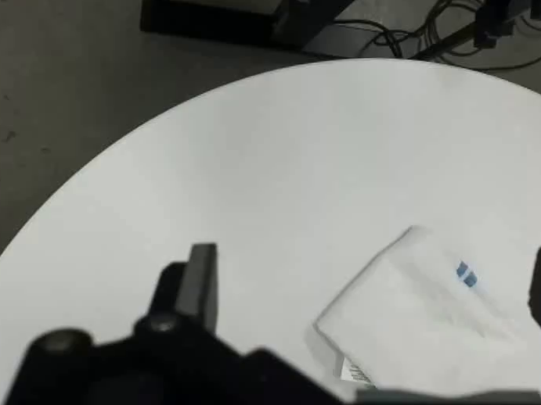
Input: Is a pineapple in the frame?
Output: No
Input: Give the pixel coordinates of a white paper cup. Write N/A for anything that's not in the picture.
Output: N/A
Input: What's the z-distance of the cloth seen at <420, 317> from the camera? Use a full sentence. Write N/A for anything that's not in the picture.
Output: The photo places the cloth seen at <420, 317> at a depth of 60.1 cm.
Input: What's the depth of the point at <37, 264> in this frame? Use a full sentence.
Output: The camera is separated from the point at <37, 264> by 55.2 cm.
